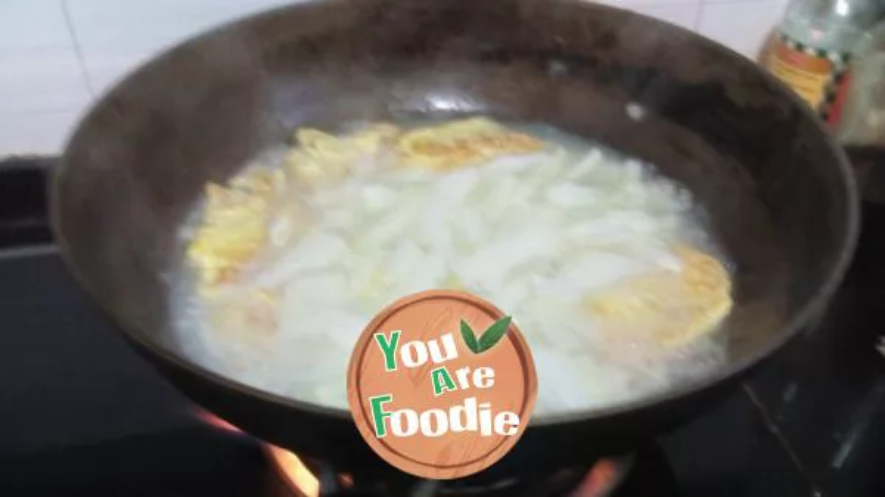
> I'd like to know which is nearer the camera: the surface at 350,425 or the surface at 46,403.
surface at 350,425
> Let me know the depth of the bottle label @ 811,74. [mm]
761
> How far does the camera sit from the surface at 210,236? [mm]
679
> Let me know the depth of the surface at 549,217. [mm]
702
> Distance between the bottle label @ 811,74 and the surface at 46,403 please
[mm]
406
